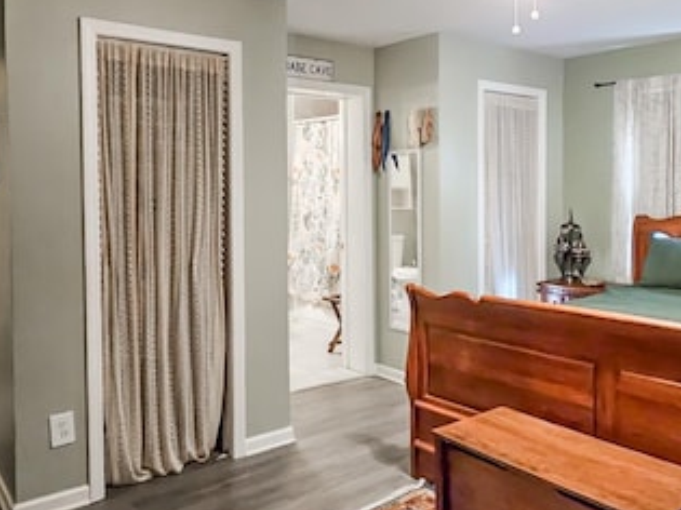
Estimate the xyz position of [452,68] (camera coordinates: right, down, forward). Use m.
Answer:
(0.77, -1.28, 4.36)

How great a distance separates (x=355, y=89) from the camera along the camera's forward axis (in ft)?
15.6

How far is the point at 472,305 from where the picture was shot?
9.14 ft

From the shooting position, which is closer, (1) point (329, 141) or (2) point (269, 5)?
(2) point (269, 5)

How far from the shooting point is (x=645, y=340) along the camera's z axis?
2.15 m

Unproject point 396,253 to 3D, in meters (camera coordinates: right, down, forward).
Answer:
(0.42, -0.01, 4.81)

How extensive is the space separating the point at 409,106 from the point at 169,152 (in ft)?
6.25

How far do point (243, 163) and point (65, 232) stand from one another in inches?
34.9

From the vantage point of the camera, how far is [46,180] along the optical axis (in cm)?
297

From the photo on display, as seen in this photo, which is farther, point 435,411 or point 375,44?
point 375,44

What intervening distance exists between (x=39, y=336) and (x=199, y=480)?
3.24 ft

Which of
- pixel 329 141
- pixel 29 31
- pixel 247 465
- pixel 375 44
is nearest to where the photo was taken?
pixel 29 31

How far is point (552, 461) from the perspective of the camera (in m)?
2.09

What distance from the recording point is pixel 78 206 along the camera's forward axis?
305cm

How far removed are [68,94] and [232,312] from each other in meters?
1.28

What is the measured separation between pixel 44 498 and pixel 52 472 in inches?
4.1

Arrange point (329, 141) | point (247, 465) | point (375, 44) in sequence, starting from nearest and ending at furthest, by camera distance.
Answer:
point (247, 465)
point (375, 44)
point (329, 141)

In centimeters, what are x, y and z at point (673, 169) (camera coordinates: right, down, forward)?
(231, -59, 429)

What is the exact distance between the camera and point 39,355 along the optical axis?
3.02 meters

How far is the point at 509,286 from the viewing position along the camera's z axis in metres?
4.86

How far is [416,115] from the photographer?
451cm

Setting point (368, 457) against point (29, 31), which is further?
point (368, 457)

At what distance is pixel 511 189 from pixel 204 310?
250 cm
